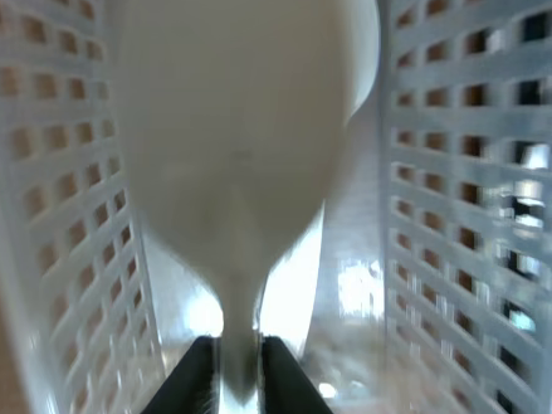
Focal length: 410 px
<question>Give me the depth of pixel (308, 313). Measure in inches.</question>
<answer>7.3 in</answer>
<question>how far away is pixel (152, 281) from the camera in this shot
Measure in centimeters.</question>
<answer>17.4 cm</answer>
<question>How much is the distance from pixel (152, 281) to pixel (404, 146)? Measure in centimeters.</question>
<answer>11.8 cm</answer>
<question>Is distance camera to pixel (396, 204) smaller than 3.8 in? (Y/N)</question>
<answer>N</answer>
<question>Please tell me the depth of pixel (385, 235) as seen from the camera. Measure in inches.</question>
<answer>7.1 in</answer>
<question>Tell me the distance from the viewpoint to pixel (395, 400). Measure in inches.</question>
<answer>7.8 in</answer>
